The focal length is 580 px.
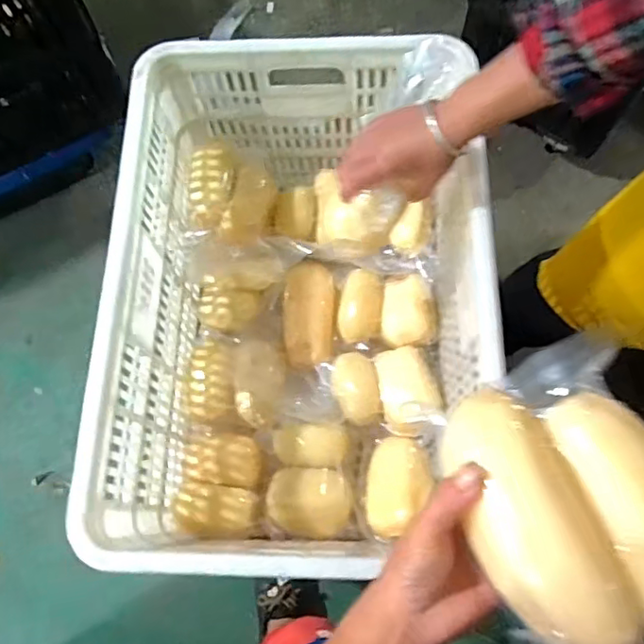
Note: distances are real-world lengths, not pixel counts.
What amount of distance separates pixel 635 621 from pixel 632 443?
92 mm

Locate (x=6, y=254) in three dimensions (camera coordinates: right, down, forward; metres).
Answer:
(-0.787, -0.168, 1.444)

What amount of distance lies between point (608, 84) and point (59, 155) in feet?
4.009

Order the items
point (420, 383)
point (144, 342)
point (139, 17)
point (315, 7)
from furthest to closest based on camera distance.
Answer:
point (315, 7) > point (139, 17) > point (420, 383) > point (144, 342)

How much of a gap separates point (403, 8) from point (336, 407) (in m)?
1.238

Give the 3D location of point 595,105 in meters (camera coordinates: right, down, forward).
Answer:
(0.216, -0.171, 0.458)

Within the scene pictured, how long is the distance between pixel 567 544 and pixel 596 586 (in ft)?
0.078

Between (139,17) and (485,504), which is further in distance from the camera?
(139,17)

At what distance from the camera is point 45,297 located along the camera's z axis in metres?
1.400

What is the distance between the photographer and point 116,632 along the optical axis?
1.186 meters

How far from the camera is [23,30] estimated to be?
1043 millimetres

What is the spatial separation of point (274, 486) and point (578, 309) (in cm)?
50.2

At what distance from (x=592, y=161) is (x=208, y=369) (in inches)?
43.94

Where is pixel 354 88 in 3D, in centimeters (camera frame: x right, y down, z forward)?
(4.3, -30.9, 76.7)

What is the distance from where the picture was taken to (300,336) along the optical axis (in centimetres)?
84.5

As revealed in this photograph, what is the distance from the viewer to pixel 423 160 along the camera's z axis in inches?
22.34

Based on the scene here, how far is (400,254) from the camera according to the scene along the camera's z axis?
2.962 feet

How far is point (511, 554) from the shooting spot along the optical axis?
325 mm

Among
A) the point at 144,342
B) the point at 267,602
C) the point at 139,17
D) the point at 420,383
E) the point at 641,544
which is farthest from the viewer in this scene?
the point at 139,17

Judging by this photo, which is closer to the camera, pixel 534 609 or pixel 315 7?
pixel 534 609

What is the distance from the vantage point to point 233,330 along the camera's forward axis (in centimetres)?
83.0

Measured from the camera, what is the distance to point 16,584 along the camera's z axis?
123.7cm

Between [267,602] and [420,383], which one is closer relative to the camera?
[420,383]
